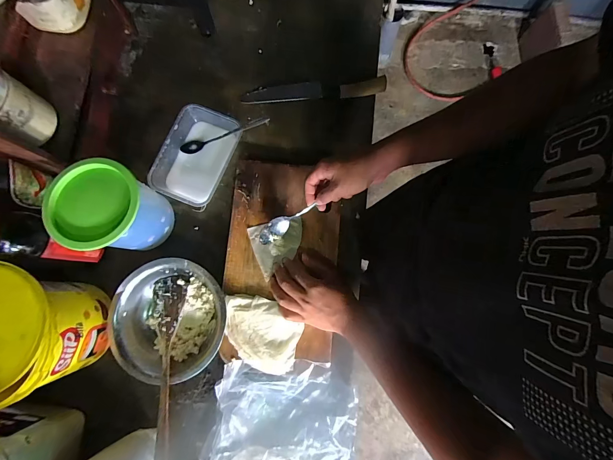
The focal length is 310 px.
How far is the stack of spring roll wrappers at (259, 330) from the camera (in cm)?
50.7
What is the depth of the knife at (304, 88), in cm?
60.0
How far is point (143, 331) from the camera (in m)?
0.484
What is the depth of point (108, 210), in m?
0.428
